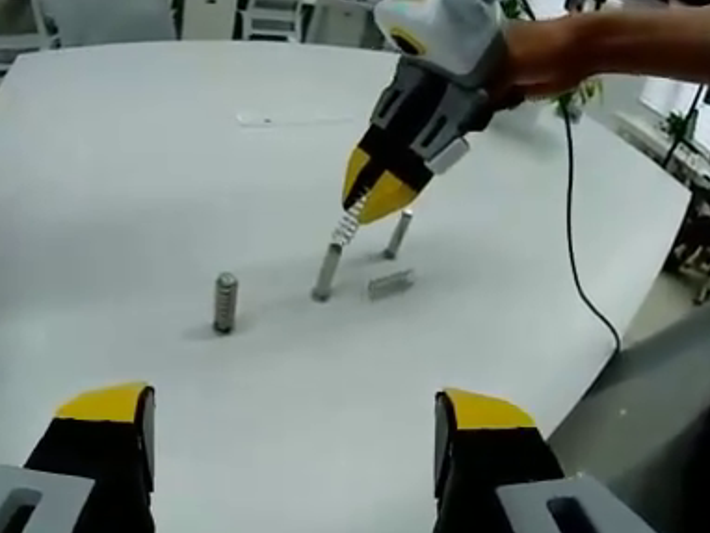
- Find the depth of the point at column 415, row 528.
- The depth is 22.1 cm.
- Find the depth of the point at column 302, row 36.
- The depth is 268.4 cm.
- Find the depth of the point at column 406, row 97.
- The depth is 27.3 cm.
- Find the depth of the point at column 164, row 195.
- The depth is 39.5 cm.
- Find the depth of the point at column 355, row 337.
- The depth is 33.0 cm.
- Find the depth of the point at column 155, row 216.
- The depth is 36.7 cm.
